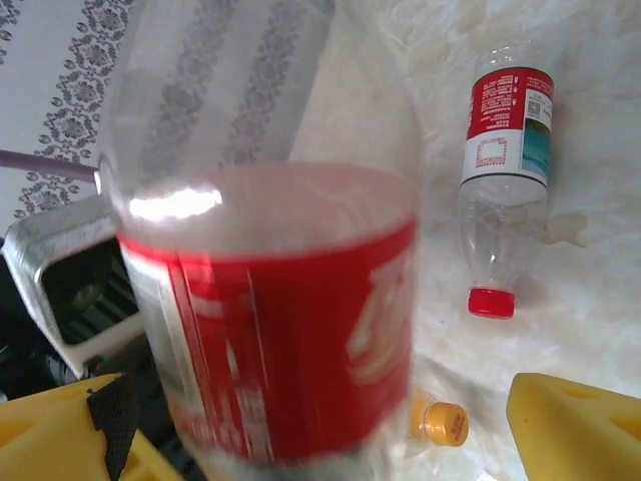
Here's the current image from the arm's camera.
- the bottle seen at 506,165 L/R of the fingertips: right
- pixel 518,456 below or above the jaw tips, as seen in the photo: below
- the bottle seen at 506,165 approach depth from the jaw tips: 0.210 m
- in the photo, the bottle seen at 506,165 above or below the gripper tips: above
